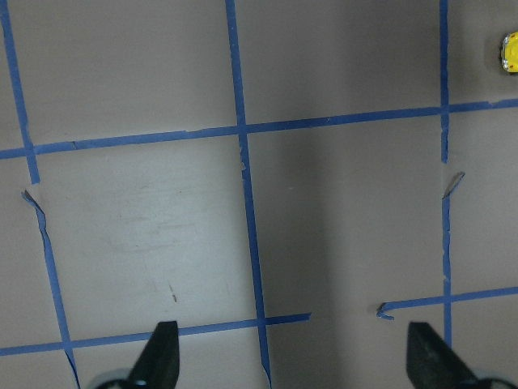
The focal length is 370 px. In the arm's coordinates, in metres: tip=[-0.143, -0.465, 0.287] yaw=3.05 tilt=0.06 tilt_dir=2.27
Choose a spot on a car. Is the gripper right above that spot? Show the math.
Car: pixel (506, 56)
Spot straight below the gripper: (260, 207)
Gap right in the image ≈ 0.287 m
Gap up in the image ≈ 0.173 m
Image right, in the arm's axes = (cos(yaw), sin(yaw)) = (cos(3.05), sin(3.05)) = (-0.996, 0.091)
Image up, in the arm's axes = (-sin(yaw), cos(yaw)) = (-0.091, -0.996)
Move = gap right · image right + gap up · image up = 0.287 · (-0.996, 0.091) + 0.173 · (-0.091, -0.996) = (-0.302, -0.146) m
Target = tip + move = (-0.143, -0.465) + (-0.302, -0.146) = (-0.445, -0.611) m
Distance to move = √((-0.302)² + (-0.146)²) = 0.335 m
Lined up (within 0.02 m)? 0.335 ≥ 0.02, so no
